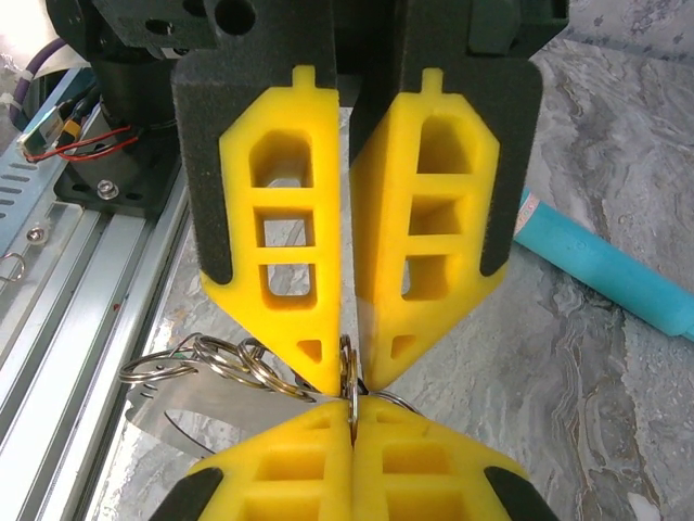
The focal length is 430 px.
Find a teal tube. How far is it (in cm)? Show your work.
Position in the image: (545, 232)
Opposite edges: (593, 288), (618, 250)
Apparent size = sqrt((618 - 593)**2 + (288 - 250)**2) = 45 px
True size ~ 3.1 cm
Depth = focal length * true size / apparent size = 430 * 3.1 / 45 = 29.6 cm
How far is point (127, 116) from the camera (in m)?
0.303
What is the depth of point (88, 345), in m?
0.238
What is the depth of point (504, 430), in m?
0.250
